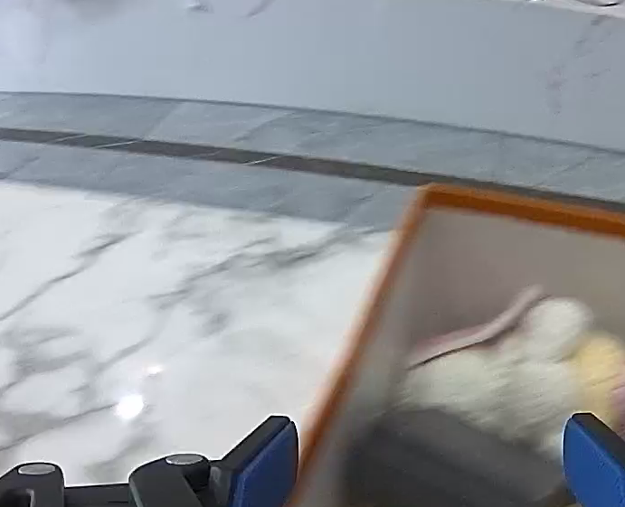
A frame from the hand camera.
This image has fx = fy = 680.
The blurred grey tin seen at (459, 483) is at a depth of 221 mm.
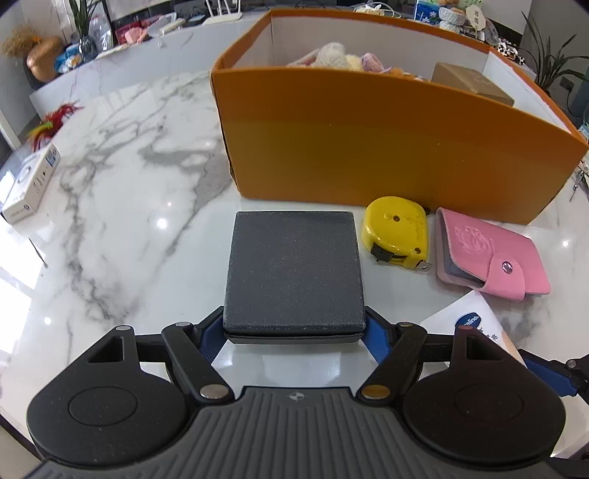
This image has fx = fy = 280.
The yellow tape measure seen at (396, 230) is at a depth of 186 mm.
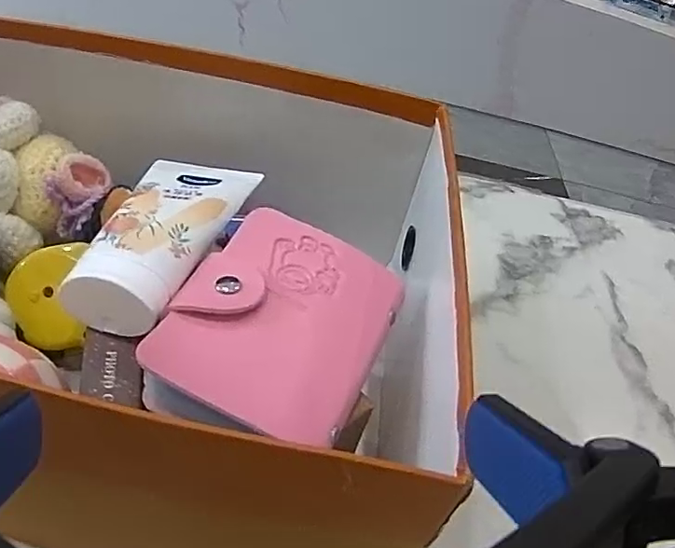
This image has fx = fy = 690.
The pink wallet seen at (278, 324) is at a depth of 257 mm.
